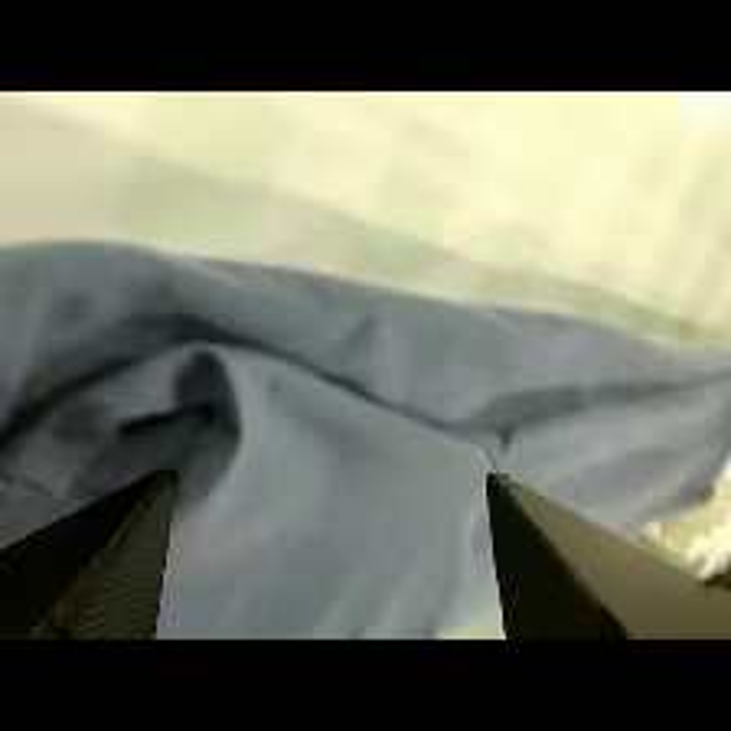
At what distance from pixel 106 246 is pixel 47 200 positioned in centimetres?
1.6

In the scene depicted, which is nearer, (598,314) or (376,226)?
(376,226)

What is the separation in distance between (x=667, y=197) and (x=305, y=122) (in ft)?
0.806

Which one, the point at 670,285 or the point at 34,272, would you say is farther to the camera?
the point at 670,285

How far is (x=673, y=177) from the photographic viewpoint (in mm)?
376

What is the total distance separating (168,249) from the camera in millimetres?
186

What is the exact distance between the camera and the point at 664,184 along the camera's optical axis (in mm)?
370

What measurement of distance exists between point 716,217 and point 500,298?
0.676ft

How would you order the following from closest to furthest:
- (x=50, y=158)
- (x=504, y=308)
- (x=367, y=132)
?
(x=50, y=158) < (x=367, y=132) < (x=504, y=308)

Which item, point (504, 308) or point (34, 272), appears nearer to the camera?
point (34, 272)

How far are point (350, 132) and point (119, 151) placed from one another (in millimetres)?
71

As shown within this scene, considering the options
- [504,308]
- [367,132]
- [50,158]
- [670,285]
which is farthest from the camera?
[670,285]

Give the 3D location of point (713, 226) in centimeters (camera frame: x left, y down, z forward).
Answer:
(-20.9, -8.5, 44.0)

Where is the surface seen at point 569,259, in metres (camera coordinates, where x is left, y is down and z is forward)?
(-0.097, -0.051, 0.333)

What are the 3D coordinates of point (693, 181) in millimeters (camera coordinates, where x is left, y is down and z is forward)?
(-177, -99, 394)

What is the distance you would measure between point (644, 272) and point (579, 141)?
0.119 metres

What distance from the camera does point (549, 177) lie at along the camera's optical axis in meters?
0.296

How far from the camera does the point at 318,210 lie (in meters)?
0.220

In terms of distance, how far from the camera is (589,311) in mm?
367

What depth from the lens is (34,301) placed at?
164 mm

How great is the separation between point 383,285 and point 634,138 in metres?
0.152

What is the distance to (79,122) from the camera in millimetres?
159

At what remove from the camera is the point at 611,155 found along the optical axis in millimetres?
322
